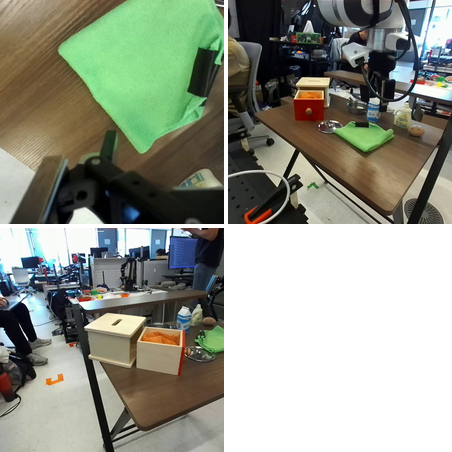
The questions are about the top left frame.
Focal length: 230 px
the spot at pixel [155, 143] depth value = 291 millimeters.
shallower of the spot at pixel [6, 196] and the spot at pixel [200, 55] = The spot at pixel [200, 55].
measured distance the spot at pixel [191, 19] to the spot at pixel [221, 90] = 92 millimeters.
